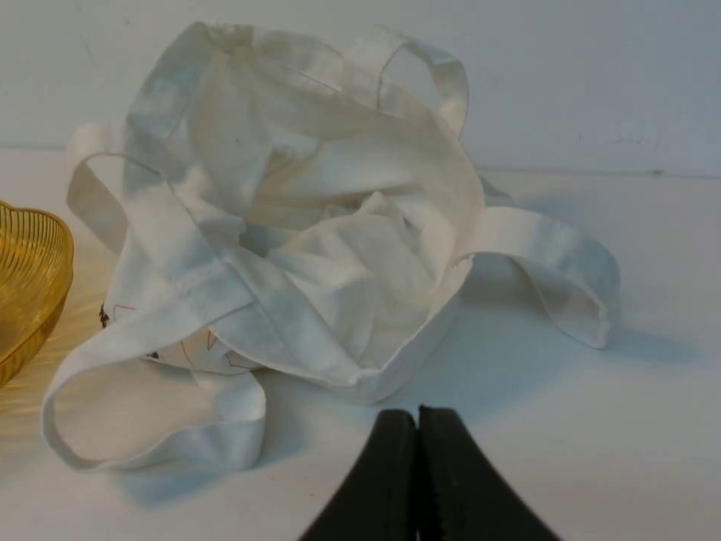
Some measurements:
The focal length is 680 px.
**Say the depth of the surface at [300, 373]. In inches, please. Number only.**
12.7

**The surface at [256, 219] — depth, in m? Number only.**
0.453

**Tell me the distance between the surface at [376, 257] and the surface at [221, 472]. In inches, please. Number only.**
6.4

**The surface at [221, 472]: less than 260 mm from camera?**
No.

